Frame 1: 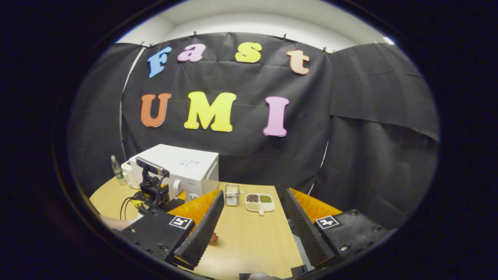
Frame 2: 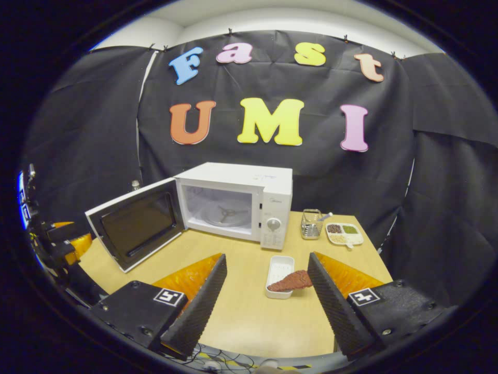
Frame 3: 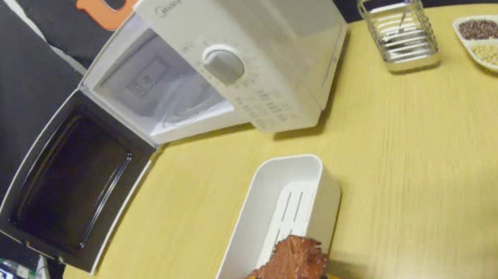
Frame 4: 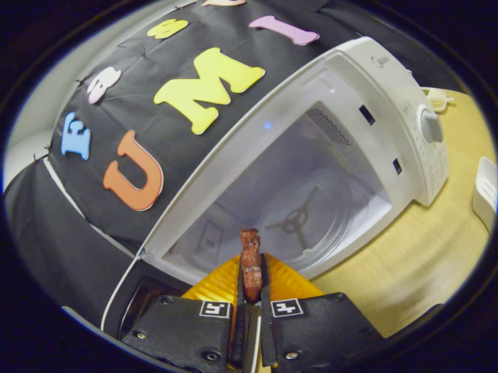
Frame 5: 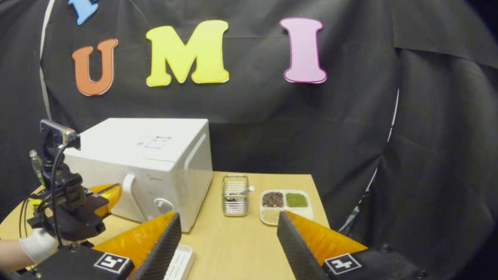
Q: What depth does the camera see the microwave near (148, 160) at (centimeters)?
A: 36.6
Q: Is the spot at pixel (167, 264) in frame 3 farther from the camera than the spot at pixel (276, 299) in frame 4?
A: Yes.
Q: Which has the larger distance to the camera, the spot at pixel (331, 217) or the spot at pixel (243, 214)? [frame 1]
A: spot at pixel (243, 214)
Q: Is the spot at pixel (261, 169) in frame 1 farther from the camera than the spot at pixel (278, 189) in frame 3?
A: Yes.
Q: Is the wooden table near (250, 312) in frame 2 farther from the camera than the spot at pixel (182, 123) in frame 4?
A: No.
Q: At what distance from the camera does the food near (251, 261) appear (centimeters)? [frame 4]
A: 9.8
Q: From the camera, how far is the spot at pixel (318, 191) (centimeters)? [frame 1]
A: 90.8
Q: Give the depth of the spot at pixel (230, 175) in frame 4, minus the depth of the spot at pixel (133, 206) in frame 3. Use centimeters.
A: -35.3
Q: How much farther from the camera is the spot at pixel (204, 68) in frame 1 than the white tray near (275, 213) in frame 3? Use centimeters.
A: 48.9
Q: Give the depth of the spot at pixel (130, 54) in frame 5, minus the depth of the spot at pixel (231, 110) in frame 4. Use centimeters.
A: 16.3
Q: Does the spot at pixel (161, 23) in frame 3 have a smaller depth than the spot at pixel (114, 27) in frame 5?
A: Yes.
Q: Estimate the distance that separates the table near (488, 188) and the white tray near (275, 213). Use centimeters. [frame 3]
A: 19.9
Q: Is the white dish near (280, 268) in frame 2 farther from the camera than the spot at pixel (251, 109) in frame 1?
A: No.
